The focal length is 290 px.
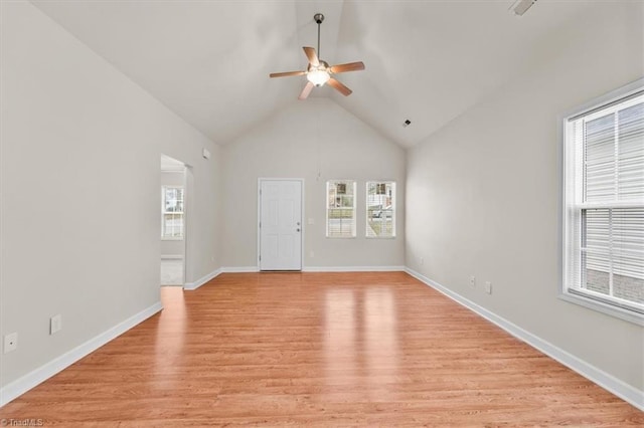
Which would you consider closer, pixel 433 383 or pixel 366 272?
pixel 433 383

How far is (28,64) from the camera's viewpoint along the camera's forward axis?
197cm

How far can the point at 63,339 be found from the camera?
7.45 ft

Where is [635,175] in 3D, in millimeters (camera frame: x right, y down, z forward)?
(2127, -263, 1967)

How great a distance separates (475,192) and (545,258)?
129cm

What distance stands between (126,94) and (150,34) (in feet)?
2.29

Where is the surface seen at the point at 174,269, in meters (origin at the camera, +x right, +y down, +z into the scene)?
(-3.27, 1.24, 6.43)

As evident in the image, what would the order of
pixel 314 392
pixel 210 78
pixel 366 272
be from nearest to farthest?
pixel 314 392 → pixel 210 78 → pixel 366 272

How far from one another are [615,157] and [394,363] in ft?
7.40

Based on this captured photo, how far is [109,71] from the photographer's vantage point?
2734 millimetres

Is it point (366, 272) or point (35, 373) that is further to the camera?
point (366, 272)

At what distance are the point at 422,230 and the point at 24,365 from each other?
208 inches

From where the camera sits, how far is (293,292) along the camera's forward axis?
4574 millimetres

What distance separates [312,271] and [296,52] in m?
4.10

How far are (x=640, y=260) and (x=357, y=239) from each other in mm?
4577

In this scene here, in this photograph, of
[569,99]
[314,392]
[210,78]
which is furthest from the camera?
[210,78]

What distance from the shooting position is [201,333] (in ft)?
9.84

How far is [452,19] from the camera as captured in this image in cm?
278

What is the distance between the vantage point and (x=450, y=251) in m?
4.37

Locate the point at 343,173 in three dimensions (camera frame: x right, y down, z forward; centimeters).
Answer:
(47, -88, 629)

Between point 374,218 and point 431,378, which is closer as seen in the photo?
point 431,378

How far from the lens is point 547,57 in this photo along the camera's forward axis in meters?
2.53

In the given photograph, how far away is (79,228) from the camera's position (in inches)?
95.6
